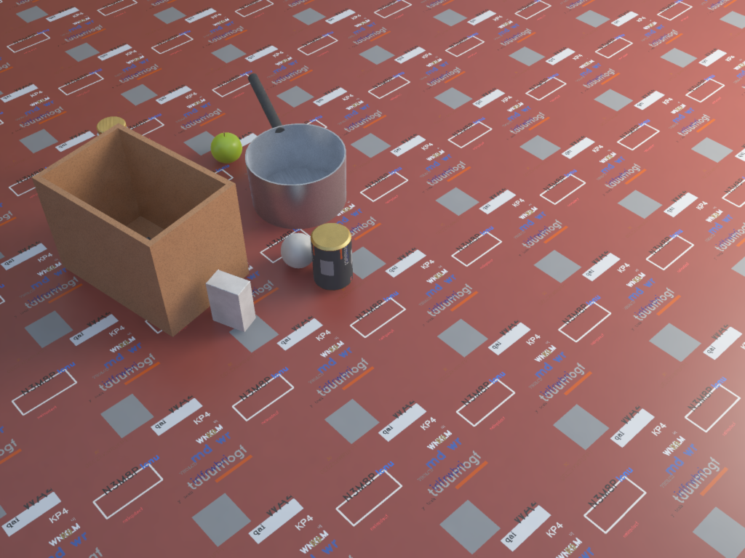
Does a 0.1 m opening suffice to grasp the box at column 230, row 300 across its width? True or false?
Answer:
true
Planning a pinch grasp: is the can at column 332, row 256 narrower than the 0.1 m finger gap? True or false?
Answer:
true
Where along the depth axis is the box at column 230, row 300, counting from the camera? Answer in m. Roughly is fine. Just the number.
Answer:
1.6
